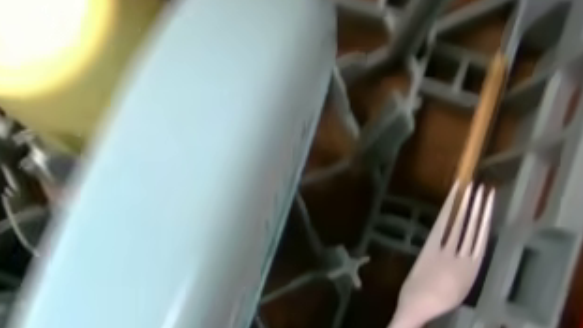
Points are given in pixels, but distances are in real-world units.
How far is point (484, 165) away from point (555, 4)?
0.07 metres

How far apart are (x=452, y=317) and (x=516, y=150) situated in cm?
6.7

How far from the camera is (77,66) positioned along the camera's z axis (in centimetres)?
17.3

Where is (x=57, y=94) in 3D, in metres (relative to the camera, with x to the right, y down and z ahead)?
(-0.069, -0.020, 0.176)

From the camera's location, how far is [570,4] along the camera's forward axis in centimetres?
24.2

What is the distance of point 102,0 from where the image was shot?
17.3cm

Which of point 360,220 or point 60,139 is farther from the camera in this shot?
point 360,220

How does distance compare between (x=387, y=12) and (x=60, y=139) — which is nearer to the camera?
(x=60, y=139)

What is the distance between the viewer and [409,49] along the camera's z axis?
0.27 m

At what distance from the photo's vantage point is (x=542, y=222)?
0.623ft

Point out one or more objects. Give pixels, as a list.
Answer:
- pale mint-blue plate (167, 242)

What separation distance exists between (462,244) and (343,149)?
0.271 feet

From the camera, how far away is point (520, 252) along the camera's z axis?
19.9cm

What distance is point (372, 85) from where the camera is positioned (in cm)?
28.9

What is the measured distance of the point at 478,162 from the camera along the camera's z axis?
26.6 cm

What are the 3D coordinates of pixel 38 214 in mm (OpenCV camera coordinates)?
(-107, 21, 250)

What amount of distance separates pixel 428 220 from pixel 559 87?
83mm

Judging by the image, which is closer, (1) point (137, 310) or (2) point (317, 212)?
(1) point (137, 310)
